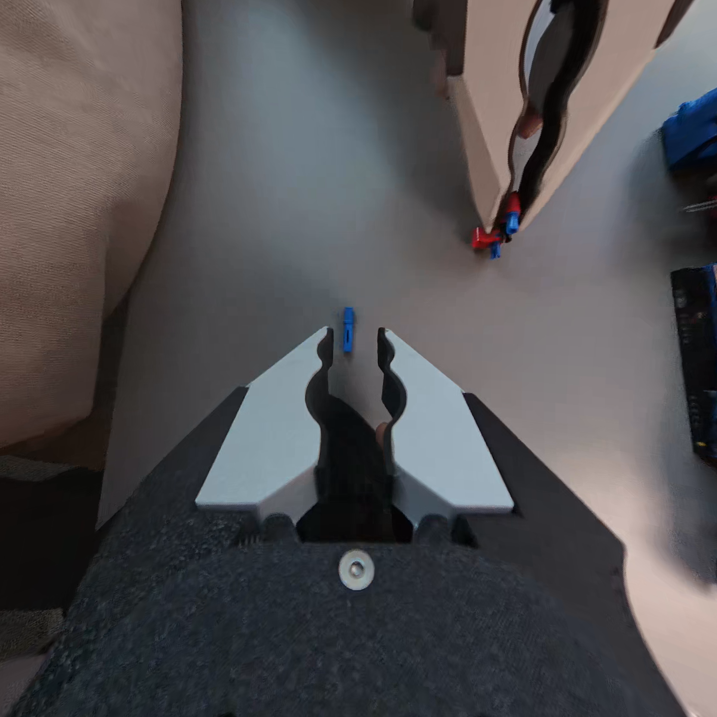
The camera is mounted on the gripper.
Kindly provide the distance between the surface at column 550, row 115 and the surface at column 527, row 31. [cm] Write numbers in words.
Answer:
three centimetres
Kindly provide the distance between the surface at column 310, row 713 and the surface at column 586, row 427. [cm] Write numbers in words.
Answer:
eighteen centimetres
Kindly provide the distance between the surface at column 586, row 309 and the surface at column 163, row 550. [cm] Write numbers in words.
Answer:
twenty centimetres
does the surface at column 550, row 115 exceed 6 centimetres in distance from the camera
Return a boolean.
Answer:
true
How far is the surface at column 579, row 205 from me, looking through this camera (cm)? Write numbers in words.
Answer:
sixteen centimetres
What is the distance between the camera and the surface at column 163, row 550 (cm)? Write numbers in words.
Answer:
six centimetres
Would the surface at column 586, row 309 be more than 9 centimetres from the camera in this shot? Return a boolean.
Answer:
true
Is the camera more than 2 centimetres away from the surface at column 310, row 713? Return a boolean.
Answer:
true
